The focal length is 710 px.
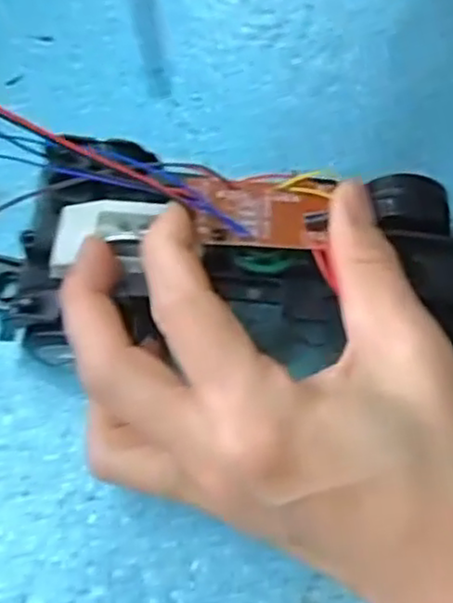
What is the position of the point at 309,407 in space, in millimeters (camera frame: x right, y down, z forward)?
(21, 26, 178)

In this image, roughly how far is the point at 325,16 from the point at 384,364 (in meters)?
0.192

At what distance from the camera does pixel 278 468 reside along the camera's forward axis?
6.83 inches

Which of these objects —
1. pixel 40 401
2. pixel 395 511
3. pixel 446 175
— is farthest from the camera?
pixel 446 175

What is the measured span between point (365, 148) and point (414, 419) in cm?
14.4

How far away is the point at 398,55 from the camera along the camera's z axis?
307 mm

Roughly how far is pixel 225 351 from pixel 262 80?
0.161 meters

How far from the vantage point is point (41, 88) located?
0.968 feet

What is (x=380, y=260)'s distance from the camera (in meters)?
0.201

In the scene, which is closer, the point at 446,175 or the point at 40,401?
the point at 40,401

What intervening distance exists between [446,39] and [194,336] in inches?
8.18

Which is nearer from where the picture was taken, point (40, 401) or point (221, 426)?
point (221, 426)

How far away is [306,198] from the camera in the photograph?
215 mm

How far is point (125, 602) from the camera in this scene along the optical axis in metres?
0.220

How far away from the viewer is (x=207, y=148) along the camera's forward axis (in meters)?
0.286

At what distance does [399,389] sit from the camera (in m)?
0.182

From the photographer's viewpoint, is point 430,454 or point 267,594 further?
point 267,594

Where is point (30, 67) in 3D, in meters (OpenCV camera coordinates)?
(-0.084, -0.100, 0.300)

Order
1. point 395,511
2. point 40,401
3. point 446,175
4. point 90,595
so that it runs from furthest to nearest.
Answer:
1. point 446,175
2. point 40,401
3. point 90,595
4. point 395,511

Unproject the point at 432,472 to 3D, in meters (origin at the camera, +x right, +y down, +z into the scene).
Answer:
(0.049, 0.040, 0.172)

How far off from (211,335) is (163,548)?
82 millimetres

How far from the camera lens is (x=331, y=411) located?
17.9 cm

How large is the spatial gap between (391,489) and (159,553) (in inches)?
3.43
